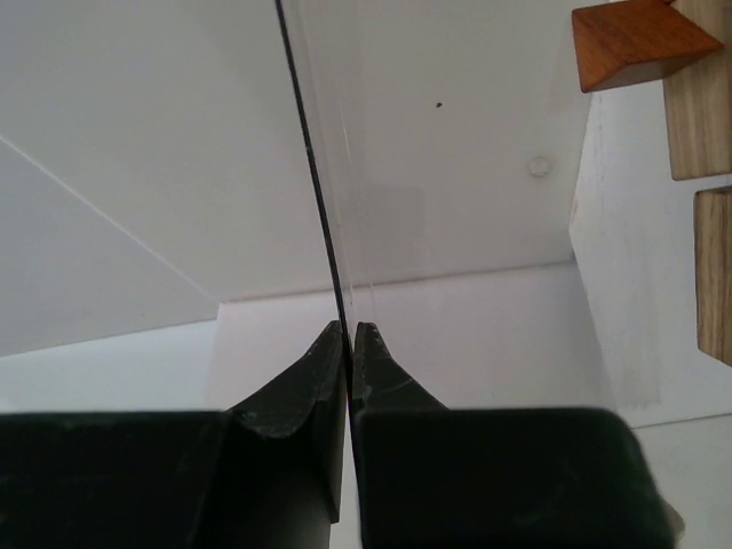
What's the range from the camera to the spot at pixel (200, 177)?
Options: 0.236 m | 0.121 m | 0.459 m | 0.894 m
0.459 m

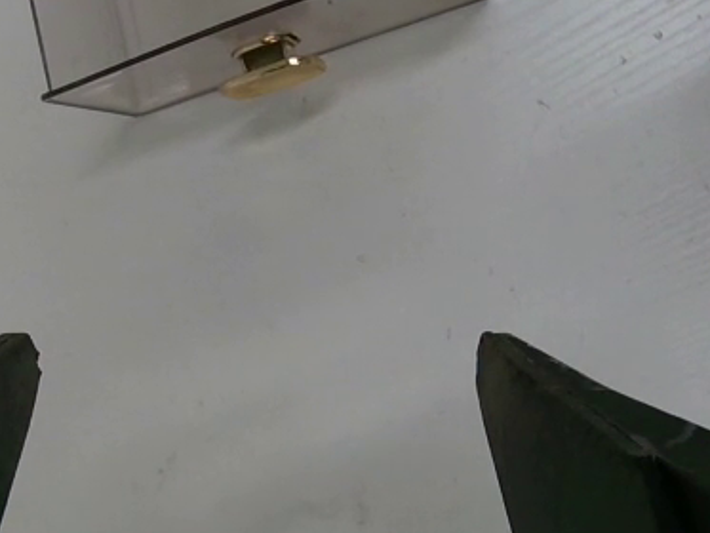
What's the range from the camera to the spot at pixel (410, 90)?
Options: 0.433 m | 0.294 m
0.294 m

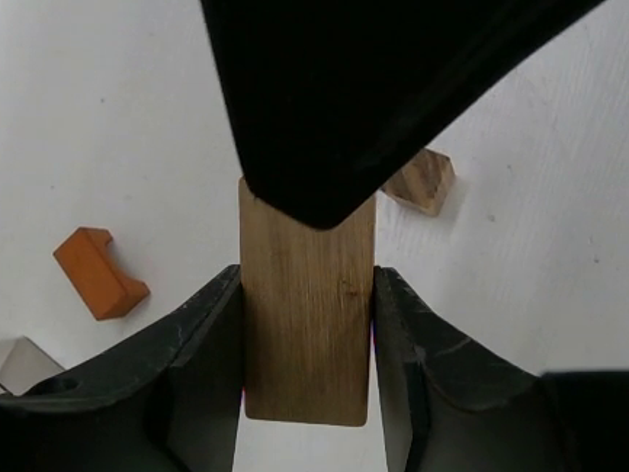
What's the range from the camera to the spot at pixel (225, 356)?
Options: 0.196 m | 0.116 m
0.116 m

